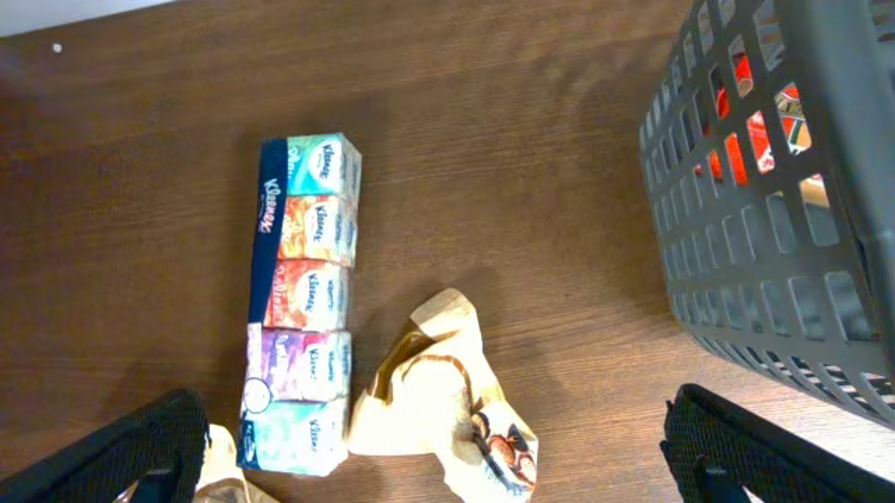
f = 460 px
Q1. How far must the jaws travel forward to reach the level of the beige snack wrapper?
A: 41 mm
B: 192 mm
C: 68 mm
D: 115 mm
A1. B

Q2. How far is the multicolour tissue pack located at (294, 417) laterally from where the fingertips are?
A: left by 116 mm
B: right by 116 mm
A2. A

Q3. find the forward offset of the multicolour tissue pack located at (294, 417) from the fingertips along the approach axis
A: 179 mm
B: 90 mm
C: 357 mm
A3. A

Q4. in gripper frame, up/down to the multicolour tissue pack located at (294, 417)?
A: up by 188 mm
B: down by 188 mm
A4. B

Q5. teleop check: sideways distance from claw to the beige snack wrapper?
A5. left by 11 mm

